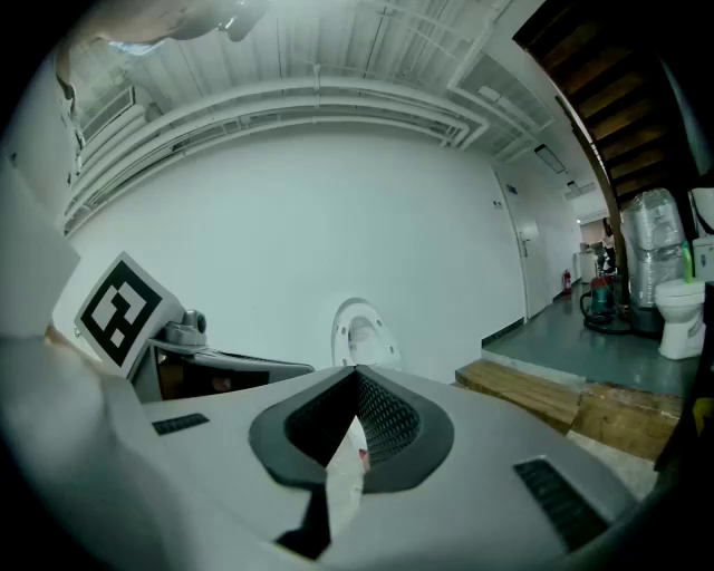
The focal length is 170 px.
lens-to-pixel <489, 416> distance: 4.3 cm
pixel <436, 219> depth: 137.6 cm
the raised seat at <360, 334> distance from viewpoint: 106.4 cm
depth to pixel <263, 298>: 107.1 cm
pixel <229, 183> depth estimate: 109.6 cm
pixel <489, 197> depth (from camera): 156.7 cm
